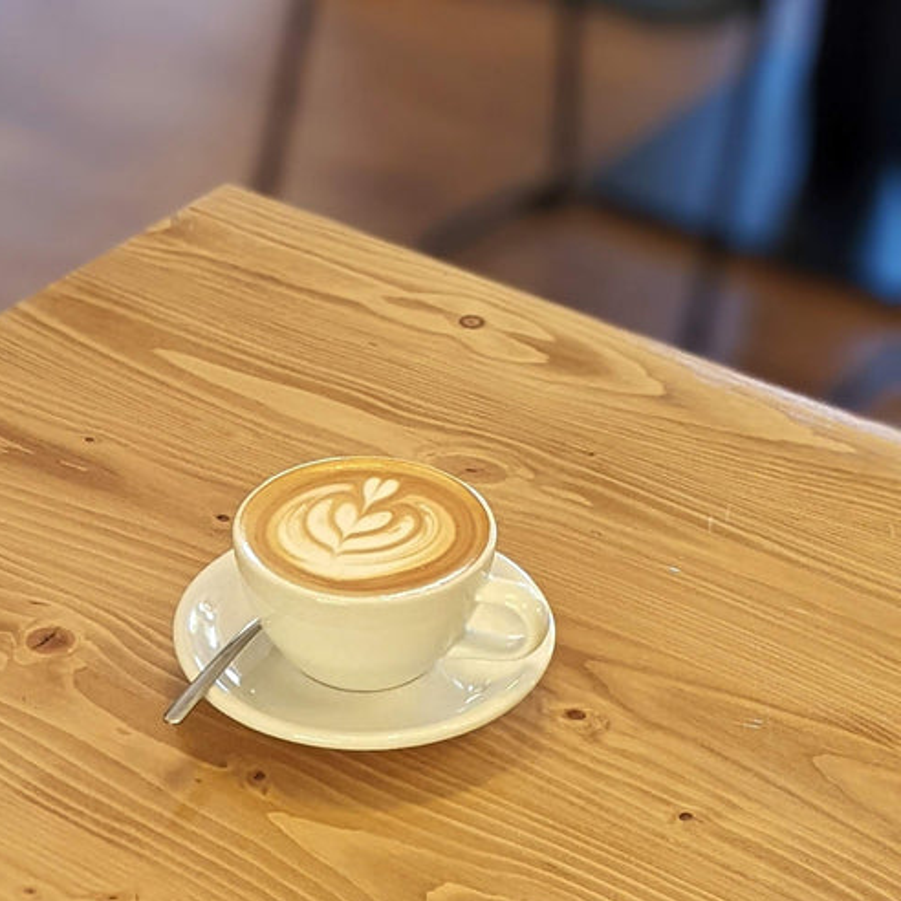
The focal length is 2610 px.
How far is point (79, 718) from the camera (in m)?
0.995
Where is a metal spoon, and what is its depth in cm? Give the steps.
Location: (211, 674)
Edge pixels: (169, 722), (259, 619)
Size in pixels = sqrt((259 - 169)^2 + (722 - 619)^2) = 137 px
Physical size: about 5.1 cm
Depth = focal length * physical size / size in pixels = 2610 * 5.1 / 137 = 97.2 cm
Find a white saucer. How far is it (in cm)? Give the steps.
Location: (341, 709)
Edge pixels: (176, 654), (517, 702)
Size in pixels = sqrt((517 - 176)^2 + (702 - 654)^2) = 344 px
Physical size: about 13.1 cm
Depth = focal length * physical size / size in pixels = 2610 * 13.1 / 344 = 99.4 cm
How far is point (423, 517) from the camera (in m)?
0.989
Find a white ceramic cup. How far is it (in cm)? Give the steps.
Location: (390, 618)
Edge pixels: (259, 614), (548, 625)
Size in pixels = sqrt((548 - 259)^2 + (625 - 614)^2) = 289 px
Physical size: about 10.7 cm
Depth = focal length * physical size / size in pixels = 2610 * 10.7 / 289 = 96.6 cm
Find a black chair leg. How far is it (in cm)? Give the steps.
Location: (720, 202)
Edge pixels: (694, 352), (757, 19)
Size in pixels = sqrt((757 - 694)^2 + (352 - 19)^2) = 339 px
Physical size: about 31.2 cm
Depth = focal length * physical size / size in pixels = 2610 * 31.2 / 339 = 240.2 cm
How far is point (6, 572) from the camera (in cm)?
106.7
